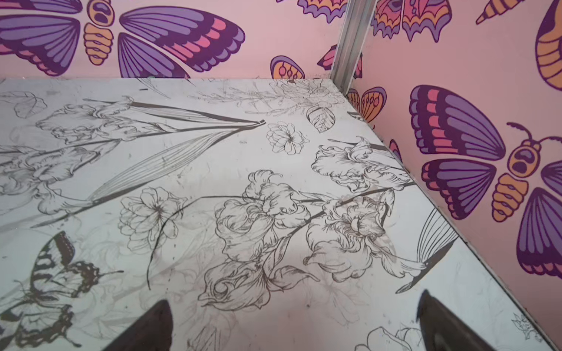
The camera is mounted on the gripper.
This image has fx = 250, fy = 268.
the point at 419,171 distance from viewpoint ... 37 centimeters.
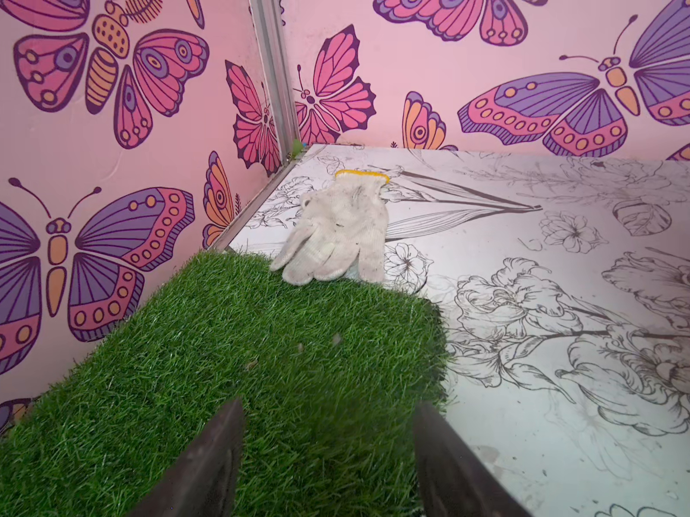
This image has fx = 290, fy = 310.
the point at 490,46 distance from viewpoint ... 40 centimeters.
